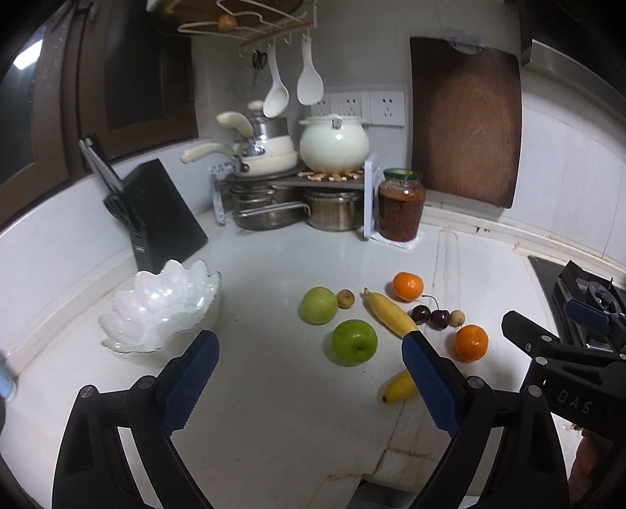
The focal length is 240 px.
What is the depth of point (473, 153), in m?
0.40
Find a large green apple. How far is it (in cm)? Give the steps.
Location: (355, 342)
Edge pixels: (332, 349), (376, 334)
Size in the image = √((376 - 332)² + (349 - 334)²) = 46 px
True size ≈ 4.9 cm
Depth = focal length · true size / size in the image = 240 · 4.9 / 46 = 25.6 cm
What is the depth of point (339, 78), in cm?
47.6
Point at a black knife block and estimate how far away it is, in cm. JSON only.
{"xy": [168, 232], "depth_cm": 42.3}
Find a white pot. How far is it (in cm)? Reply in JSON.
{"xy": [333, 143], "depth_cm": 44.2}
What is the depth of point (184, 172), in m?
0.52
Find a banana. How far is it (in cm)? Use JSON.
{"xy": [401, 387], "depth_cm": 20.1}
